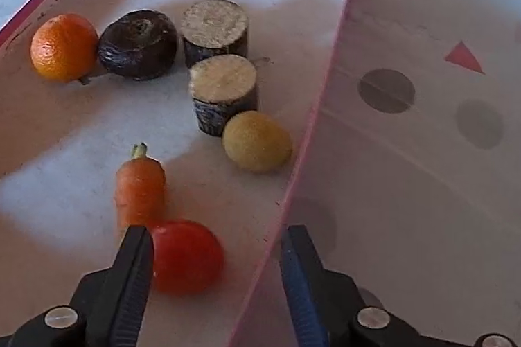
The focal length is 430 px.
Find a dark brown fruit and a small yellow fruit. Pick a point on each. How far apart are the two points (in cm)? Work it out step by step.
Dark brown fruit: at (138, 48), depth ≈ 21.1 cm
Small yellow fruit: at (258, 144), depth ≈ 17.1 cm
Offset across the image ≈ 7.3 cm
Depth offset = 21.1 − 17.1 = 4.0 cm
Total distance = √(offset across the image² + depth offset²) = √(7.3² + 4.0²) = 8.3 cm
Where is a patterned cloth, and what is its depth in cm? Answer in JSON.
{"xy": [508, 66], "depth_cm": 21.6}
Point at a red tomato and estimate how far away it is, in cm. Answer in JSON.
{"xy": [188, 260], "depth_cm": 14.3}
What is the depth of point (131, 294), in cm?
8.4
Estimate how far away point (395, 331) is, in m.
0.066
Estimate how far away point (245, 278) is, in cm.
15.6
